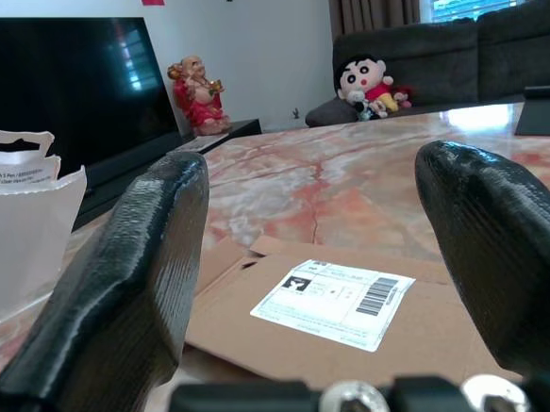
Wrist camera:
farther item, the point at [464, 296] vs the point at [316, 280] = point at [316, 280]
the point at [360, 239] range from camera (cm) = 38.2
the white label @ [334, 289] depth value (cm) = 29.7
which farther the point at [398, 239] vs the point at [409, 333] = point at [398, 239]
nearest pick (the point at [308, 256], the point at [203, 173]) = point at [203, 173]
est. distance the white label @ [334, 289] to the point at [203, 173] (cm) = 22.6
